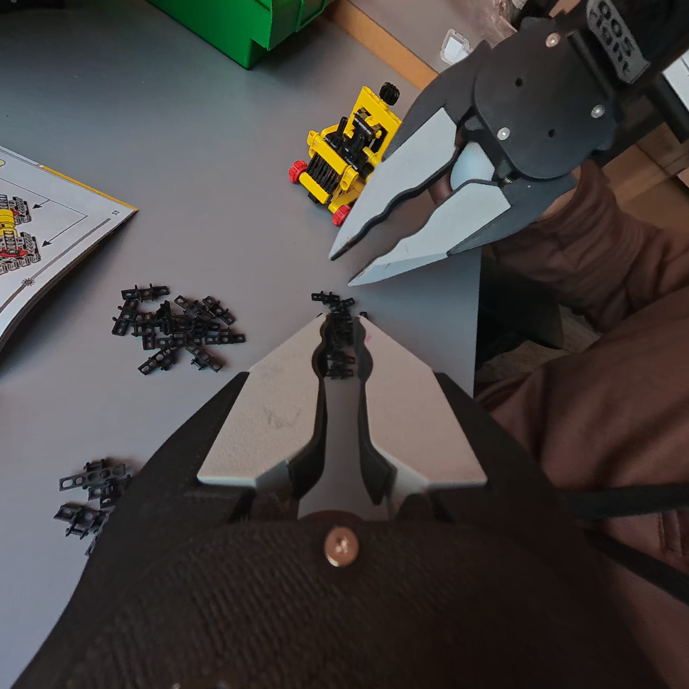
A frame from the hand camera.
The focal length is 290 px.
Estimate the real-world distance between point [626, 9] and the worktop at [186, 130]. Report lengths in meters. 0.244 m
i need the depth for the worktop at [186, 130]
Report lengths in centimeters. 21.1 cm
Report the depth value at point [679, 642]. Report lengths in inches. 5.5 in
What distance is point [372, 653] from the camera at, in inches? 1.5 in
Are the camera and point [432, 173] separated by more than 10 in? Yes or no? no
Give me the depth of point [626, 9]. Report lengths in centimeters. 10.1 cm
